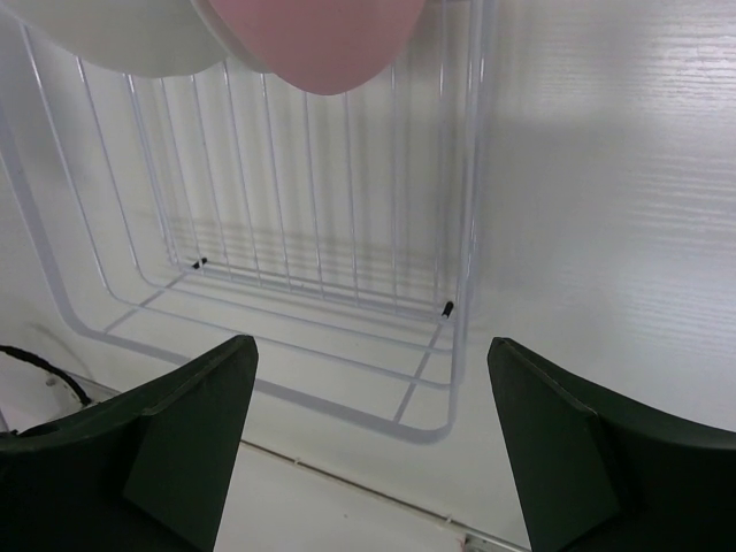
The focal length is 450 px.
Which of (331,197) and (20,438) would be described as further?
(331,197)

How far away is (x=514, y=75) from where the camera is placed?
25.0cm

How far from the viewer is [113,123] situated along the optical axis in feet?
1.301

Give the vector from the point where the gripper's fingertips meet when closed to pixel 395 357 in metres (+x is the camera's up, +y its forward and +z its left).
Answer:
(-0.039, 0.218, -0.018)

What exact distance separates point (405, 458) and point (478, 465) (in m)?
0.069

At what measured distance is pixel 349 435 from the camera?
429mm

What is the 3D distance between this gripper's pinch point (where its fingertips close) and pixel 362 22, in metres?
0.113

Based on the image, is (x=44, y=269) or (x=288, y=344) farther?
(x=44, y=269)

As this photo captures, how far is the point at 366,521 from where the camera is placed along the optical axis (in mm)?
462

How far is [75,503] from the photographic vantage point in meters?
0.061

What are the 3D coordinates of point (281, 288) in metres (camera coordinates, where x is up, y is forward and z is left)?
(-0.005, 0.387, 0.081)

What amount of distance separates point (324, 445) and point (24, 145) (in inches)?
17.20

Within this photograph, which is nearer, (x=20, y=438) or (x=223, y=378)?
(x=20, y=438)

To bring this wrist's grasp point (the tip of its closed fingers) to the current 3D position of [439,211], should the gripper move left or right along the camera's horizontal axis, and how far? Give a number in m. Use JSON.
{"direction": "right", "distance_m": 0.044}

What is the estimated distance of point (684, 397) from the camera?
0.279 meters

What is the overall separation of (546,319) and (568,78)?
0.479 ft

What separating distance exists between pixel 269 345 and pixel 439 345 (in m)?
0.170

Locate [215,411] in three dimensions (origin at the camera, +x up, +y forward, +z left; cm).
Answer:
(-3.2, 11.3, 4.0)

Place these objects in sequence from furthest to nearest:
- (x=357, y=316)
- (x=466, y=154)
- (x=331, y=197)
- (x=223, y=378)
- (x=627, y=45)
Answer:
1. (x=357, y=316)
2. (x=331, y=197)
3. (x=466, y=154)
4. (x=627, y=45)
5. (x=223, y=378)

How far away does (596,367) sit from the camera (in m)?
0.297

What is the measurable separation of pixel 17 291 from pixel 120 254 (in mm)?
235

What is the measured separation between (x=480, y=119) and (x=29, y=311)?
0.632 meters

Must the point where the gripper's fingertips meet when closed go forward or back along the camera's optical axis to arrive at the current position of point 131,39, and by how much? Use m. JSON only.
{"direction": "forward", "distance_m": 0.049}

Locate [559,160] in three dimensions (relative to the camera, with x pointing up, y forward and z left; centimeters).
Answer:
(6.9, 25.7, -10.5)

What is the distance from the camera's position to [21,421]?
2.504 feet

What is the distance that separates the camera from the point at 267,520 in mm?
545

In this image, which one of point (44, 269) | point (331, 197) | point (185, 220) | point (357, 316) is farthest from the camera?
point (44, 269)
